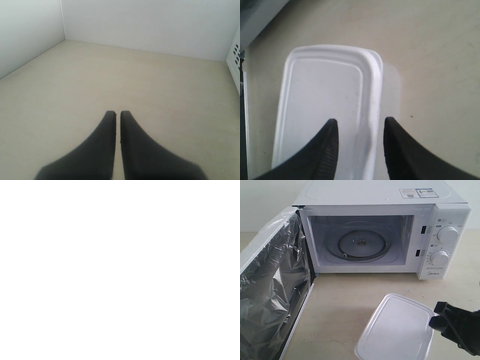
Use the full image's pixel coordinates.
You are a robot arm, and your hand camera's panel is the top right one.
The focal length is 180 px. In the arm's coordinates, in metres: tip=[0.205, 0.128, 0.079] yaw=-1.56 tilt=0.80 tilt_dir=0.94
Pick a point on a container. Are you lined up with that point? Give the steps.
Container: at (322, 101)
Spot straight below the gripper: (413, 122)
Offset right in the picture ≈ -0.067 m
Offset up in the picture ≈ 0.019 m
Picture right, in the arm's axes = (cos(yaw), sin(yaw)) = (cos(-1.56), sin(-1.56)) = (0.011, -1.000)
Picture up, in the arm's axes = (-sin(yaw), cos(yaw)) = (1.000, 0.011)
Move = offset right × picture right + offset up × picture up = -0.067 × (0.011, -1.000) + 0.019 × (1.000, 0.011) = (0.018, 0.067) m
New position = tip + move = (0.205, 0.128) + (0.018, 0.067) = (0.223, 0.195) m
Length of the move = √(0.018² + 0.067²) = 0.069 m
Lined up (within 0.02 m)? 0.069 ≥ 0.02, so no
